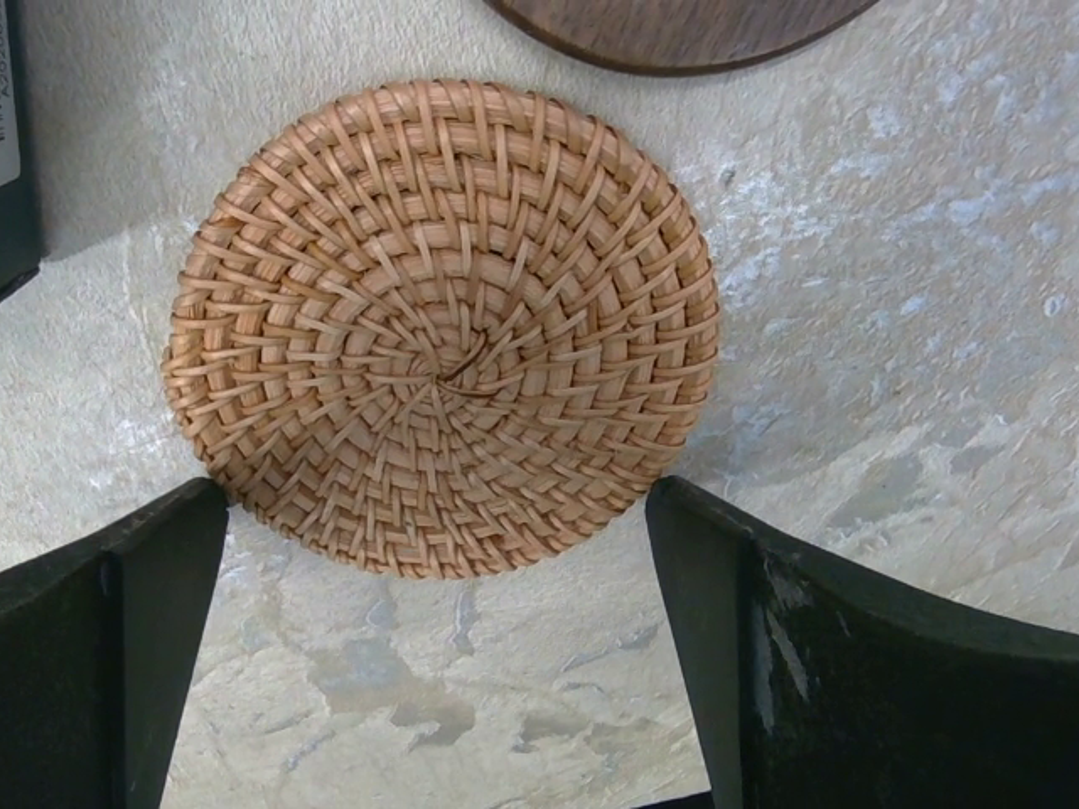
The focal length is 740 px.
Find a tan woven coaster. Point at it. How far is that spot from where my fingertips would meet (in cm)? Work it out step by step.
Where the fingertips would meet: at (435, 491), depth ≈ 15.0 cm
Tan woven coaster: at (442, 353), depth ≈ 13.1 cm
Ahead = object depth − fingertip depth = 13.1 − 15.0 = -1.9 cm
Right of the fingertips ≈ 0.1 cm
Down from the fingertips ≈ -2.6 cm
Distance = √(ahead² + right² + down²) = √((-1.9)² + 0.1² + (-2.6)²) = 3.2 cm
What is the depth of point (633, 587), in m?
0.168
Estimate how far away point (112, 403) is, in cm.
14.1
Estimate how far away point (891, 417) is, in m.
0.146
